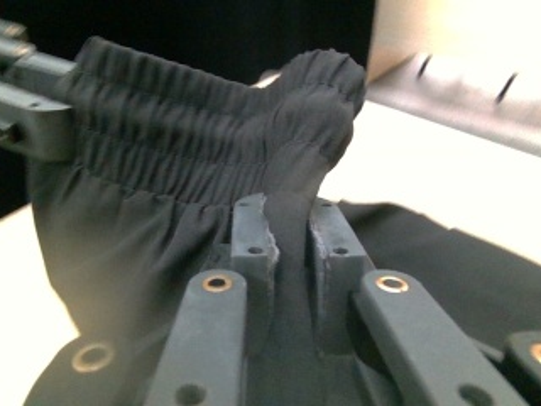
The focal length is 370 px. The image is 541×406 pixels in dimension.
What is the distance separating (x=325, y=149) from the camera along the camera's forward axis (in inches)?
4.72

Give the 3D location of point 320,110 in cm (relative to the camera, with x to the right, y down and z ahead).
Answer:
(1.6, -2.9, 11.8)

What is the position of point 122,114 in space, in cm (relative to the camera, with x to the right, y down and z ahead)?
(-6.1, -3.7, 14.8)

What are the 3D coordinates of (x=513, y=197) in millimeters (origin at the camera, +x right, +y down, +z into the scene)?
(263, -6, 413)

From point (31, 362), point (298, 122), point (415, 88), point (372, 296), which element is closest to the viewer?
point (372, 296)

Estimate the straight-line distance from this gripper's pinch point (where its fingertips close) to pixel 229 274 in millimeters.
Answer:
43

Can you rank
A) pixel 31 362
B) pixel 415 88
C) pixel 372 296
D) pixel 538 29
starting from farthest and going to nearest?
pixel 415 88, pixel 538 29, pixel 31 362, pixel 372 296

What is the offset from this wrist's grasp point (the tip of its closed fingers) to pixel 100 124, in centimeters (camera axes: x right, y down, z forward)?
(-7.1, -3.8, 3.2)

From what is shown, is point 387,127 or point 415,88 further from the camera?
point 415,88

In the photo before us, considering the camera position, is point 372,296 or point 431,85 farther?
point 431,85

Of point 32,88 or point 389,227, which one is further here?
point 389,227

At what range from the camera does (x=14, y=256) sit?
0.434 m

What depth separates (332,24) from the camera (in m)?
1.440

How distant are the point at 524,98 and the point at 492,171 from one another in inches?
61.29

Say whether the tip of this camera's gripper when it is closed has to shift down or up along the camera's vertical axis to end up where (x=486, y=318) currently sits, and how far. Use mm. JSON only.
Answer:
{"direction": "down", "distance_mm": 89}

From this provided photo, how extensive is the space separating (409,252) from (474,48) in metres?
1.419

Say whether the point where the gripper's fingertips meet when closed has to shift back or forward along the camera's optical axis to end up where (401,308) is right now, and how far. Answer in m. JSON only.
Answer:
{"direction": "back", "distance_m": 0.048}

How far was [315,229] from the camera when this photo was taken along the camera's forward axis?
0.294ft

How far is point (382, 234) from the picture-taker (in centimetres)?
36.8

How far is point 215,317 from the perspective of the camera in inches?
2.38

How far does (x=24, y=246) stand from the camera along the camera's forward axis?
0.446 metres

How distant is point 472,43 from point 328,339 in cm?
168.4

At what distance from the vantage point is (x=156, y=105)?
155 mm

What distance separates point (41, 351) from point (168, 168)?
0.293 m

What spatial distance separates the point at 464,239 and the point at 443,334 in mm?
345

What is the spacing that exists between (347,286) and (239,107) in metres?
0.108

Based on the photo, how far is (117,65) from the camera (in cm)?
14.4
